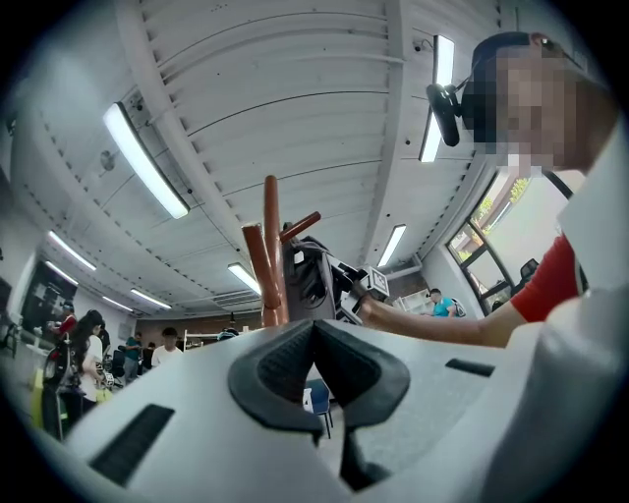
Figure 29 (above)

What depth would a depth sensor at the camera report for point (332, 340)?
About 0.1 meters.
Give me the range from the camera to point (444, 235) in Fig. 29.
Estimated at 2.6 meters.
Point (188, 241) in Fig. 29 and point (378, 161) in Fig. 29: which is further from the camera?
Point (188, 241) in Fig. 29 is the farther one.
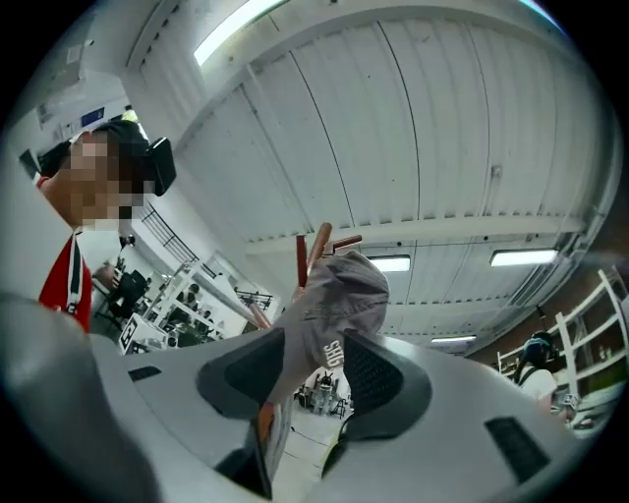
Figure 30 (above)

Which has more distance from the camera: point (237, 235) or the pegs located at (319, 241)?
I'd go with point (237, 235).
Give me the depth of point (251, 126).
Depth: 1.1 meters.
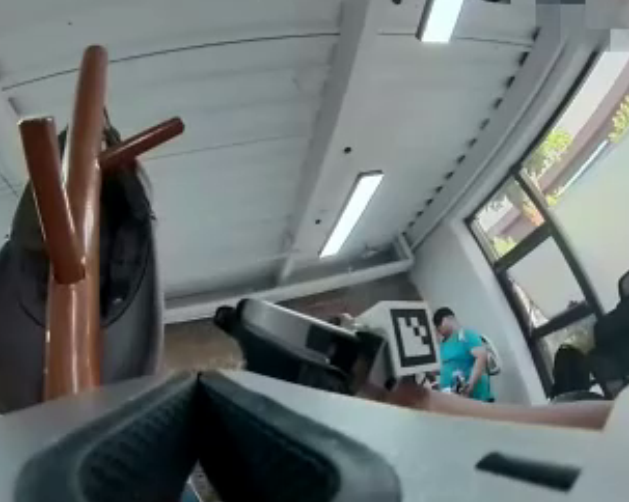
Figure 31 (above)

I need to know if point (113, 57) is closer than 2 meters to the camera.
Yep.
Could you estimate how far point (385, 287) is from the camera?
4.4 meters from the camera.
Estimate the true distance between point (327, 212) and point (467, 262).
Looks like 1.8 meters.
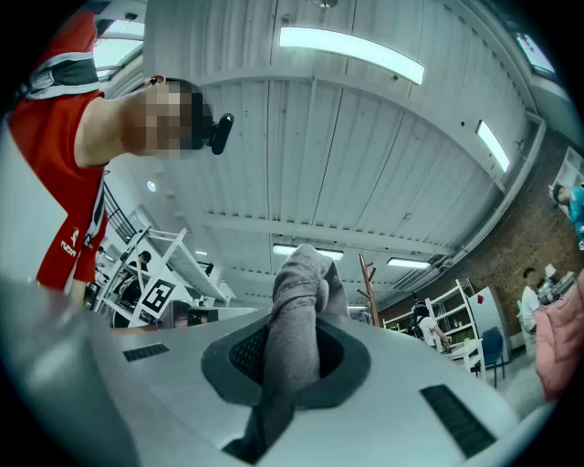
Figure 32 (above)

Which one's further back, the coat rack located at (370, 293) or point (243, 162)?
point (243, 162)
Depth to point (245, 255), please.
3.0 meters, roughly.
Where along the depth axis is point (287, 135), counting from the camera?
Its depth is about 1.3 meters.
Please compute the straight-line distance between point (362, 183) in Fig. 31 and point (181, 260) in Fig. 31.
Somewhere around 1.9 meters.
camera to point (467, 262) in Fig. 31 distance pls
It's roughly 3.7 meters from the lens.
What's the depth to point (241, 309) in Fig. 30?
It's 1.9 meters away.
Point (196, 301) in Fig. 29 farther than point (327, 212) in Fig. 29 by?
It's 1.3 meters farther away.
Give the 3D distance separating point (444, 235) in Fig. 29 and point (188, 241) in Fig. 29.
Around 4.8 meters.
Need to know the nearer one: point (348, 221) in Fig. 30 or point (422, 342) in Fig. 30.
It looks like point (348, 221) in Fig. 30 is nearer.
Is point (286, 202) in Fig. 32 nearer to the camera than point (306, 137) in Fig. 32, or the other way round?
It looks like point (306, 137) in Fig. 32 is nearer.
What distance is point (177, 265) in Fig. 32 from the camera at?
Around 1.5 meters.
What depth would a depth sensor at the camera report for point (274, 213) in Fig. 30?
1.8 meters or so.
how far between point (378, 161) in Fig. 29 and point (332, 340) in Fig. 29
Roughly 1.8 meters.
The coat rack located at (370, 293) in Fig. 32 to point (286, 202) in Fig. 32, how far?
It comes to 1.6 meters.
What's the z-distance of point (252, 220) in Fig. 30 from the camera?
Somewhere near 2.1 meters.
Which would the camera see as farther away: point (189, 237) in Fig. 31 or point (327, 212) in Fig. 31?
Point (327, 212) in Fig. 31 is deeper.
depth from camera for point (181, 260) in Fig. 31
Its depth is about 2.9 meters.
